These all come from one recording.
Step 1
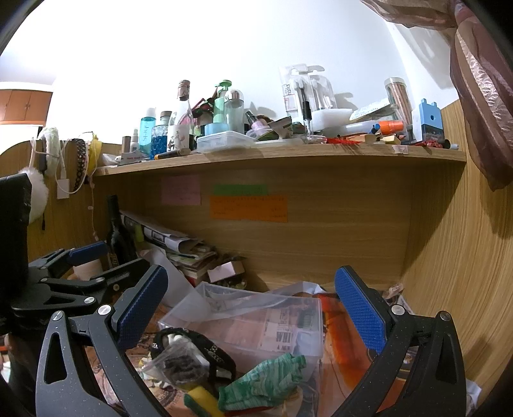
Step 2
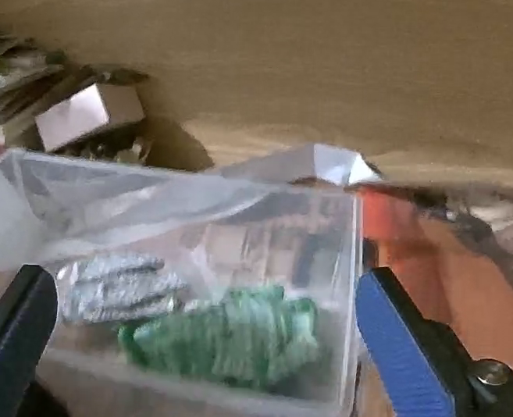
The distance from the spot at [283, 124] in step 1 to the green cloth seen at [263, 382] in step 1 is 302 millimetres.
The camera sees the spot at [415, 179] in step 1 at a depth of 336 millimetres.
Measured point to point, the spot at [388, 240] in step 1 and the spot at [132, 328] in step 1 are 508 millimetres apart.
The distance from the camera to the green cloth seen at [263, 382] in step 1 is 161 millimetres.
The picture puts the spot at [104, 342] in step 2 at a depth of 276 millimetres.
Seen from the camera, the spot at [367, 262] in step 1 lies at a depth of 423 millimetres.
